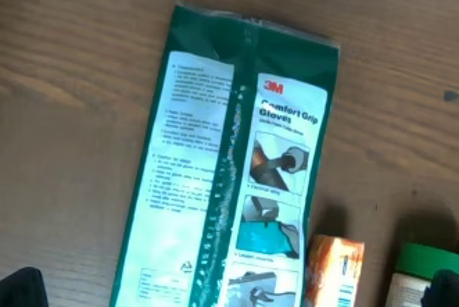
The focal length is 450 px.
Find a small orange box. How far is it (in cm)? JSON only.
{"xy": [334, 261], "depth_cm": 32.1}
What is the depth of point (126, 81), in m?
0.375
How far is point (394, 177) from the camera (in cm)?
39.2
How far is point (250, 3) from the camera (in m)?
0.401
